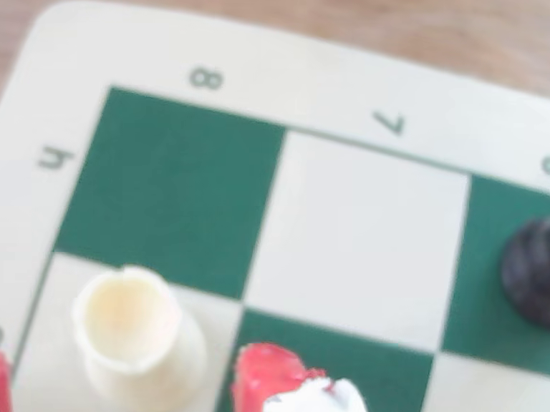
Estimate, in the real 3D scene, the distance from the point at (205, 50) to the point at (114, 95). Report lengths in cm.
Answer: around 2 centimetres
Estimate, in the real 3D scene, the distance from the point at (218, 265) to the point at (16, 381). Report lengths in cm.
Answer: around 4 centimetres
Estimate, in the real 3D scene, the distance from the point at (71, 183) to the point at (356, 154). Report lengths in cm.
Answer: around 6 centimetres
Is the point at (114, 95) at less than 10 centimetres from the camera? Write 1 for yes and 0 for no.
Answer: 0
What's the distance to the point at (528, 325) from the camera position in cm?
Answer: around 16 centimetres
